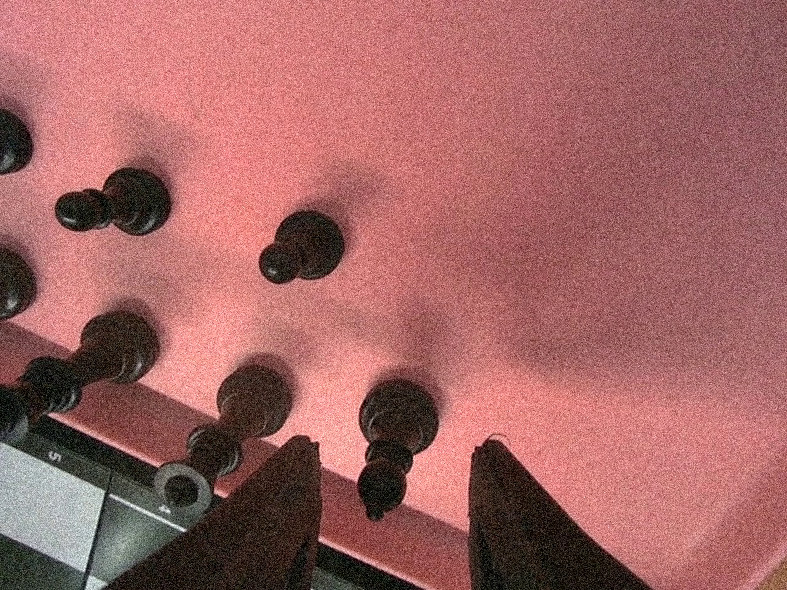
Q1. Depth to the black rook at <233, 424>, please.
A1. 10.8cm

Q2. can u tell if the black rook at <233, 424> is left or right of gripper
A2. left

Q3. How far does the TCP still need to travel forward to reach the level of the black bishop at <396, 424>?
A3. 1.5cm

